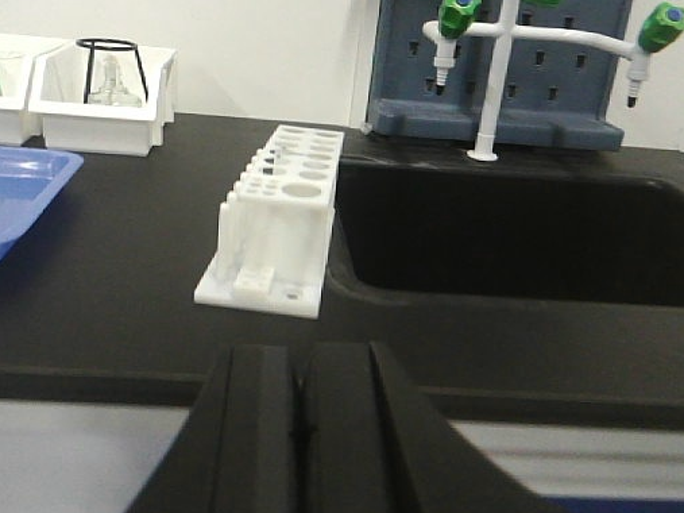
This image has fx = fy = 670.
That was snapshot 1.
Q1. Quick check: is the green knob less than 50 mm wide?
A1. yes

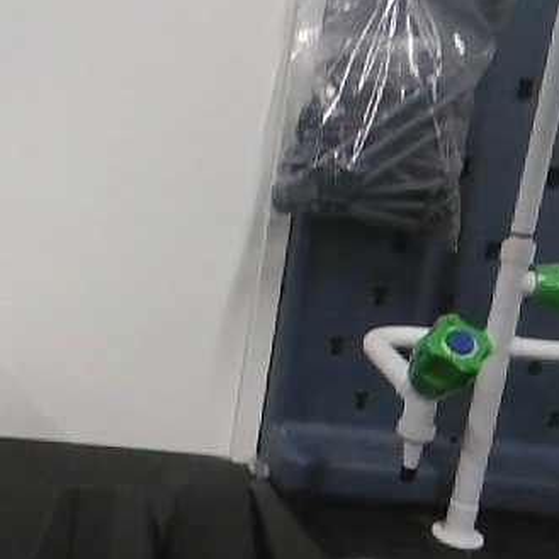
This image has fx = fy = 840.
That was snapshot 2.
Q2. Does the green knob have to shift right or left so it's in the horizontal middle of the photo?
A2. left

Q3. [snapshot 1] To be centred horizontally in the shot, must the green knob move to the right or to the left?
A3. left

